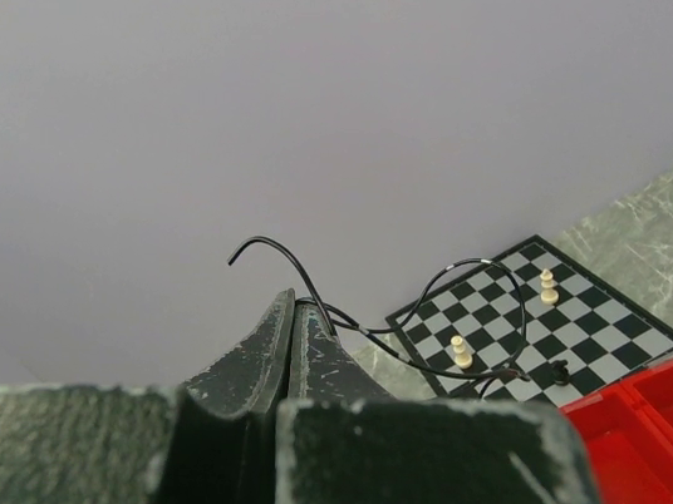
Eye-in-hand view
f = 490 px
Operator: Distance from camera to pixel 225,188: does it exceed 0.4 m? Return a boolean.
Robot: True
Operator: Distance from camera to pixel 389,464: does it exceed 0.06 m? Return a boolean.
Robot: False
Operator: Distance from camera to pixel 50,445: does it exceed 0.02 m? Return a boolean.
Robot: True
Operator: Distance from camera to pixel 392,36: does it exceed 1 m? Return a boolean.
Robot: False
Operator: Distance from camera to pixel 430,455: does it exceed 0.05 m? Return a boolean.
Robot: False
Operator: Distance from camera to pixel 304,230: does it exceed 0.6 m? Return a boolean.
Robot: True
